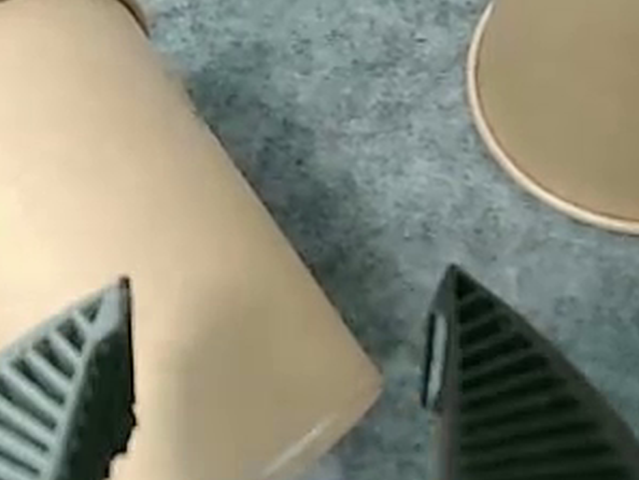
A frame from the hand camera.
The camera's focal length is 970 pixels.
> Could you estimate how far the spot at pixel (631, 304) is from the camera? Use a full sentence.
The estimated depth of the spot at pixel (631, 304) from the camera is 0.201 metres.
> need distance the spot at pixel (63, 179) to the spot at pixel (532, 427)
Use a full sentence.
From the spot at pixel (63, 179) to the spot at pixel (532, 427) it is 0.086 metres.
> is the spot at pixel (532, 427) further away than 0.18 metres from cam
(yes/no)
no
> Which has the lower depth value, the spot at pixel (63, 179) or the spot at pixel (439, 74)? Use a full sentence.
From the camera's viewpoint, the closer of the spot at pixel (63, 179) and the spot at pixel (439, 74) is the spot at pixel (63, 179).
